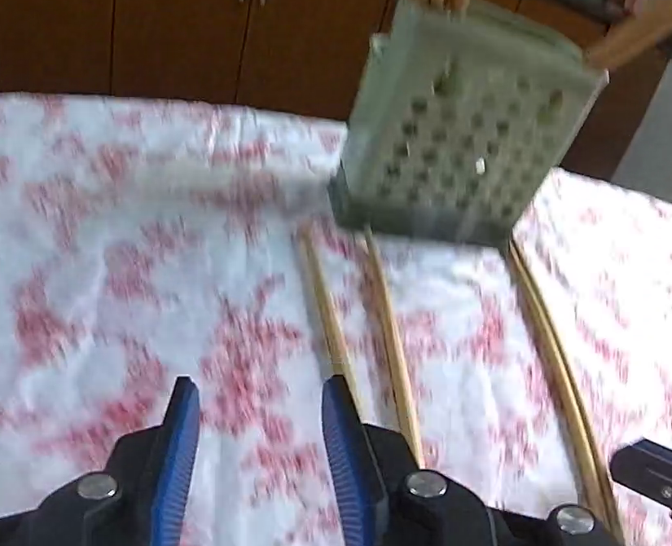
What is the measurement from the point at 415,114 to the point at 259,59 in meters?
1.203

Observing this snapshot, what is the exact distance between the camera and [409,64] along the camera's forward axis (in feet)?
0.743

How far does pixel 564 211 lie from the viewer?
0.413 meters

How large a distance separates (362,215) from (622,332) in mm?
201

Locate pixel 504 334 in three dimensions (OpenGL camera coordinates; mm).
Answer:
(96, -34, -270)

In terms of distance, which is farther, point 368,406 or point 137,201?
point 137,201

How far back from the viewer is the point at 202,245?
254 mm

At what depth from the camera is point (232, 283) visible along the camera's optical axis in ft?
0.793

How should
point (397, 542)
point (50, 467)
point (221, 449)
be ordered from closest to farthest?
1. point (397, 542)
2. point (50, 467)
3. point (221, 449)

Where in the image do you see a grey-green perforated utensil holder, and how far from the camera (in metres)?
(461,130), 0.260 metres

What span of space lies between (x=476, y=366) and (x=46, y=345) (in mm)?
204

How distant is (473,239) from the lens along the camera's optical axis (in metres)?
0.321

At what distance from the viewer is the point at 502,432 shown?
21.9 centimetres

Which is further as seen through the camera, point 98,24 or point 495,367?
point 98,24

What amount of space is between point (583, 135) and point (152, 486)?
76.14 inches

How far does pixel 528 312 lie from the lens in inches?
11.48

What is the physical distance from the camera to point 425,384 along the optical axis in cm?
22.9

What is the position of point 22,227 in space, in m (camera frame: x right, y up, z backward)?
(-0.163, 0.024, -0.225)
